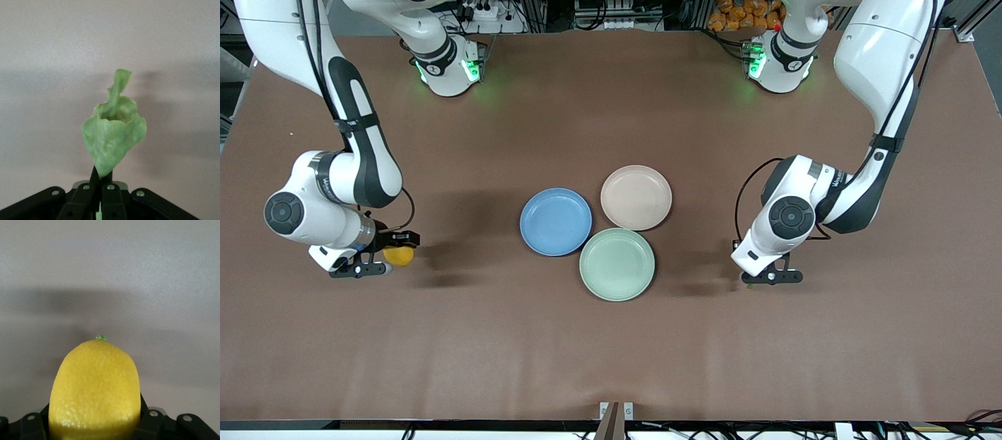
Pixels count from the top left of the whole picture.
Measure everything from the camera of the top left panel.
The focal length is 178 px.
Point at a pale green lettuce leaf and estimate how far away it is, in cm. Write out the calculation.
Pixel: (113, 136)
Edge pixels: (93, 111), (140, 141)
Size in the image = sqrt((140 - 93)^2 + (141 - 111)^2) = 56 px
Physical size: about 4.1 cm
Depth = focal length * physical size / size in the image = 178 * 4.1 / 56 = 13.0 cm
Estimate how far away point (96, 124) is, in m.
0.130
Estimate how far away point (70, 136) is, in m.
0.253
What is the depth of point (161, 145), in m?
0.234
